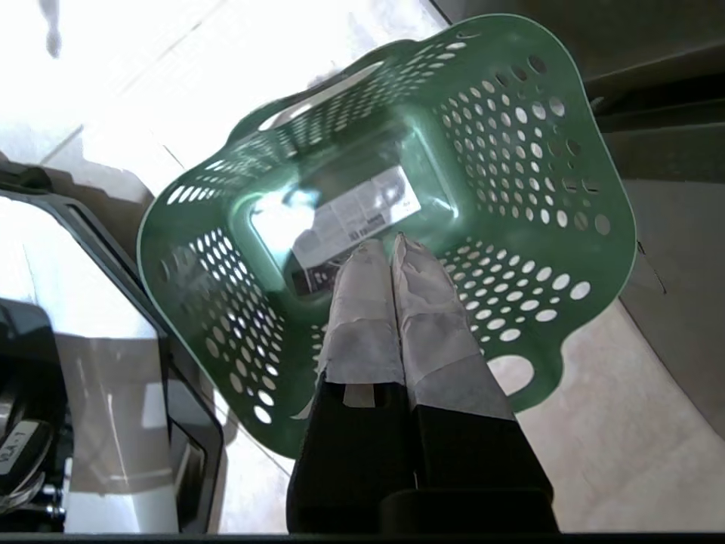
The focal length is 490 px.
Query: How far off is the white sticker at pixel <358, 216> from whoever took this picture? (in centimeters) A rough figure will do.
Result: 68 centimeters
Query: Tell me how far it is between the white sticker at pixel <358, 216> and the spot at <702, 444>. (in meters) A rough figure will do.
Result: 0.74 meters
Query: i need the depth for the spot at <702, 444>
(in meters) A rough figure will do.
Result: 0.86 meters
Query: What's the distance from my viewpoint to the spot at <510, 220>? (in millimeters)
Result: 577 millimeters
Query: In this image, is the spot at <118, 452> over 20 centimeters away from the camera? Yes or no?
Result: yes
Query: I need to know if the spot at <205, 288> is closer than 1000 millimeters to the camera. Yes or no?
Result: yes
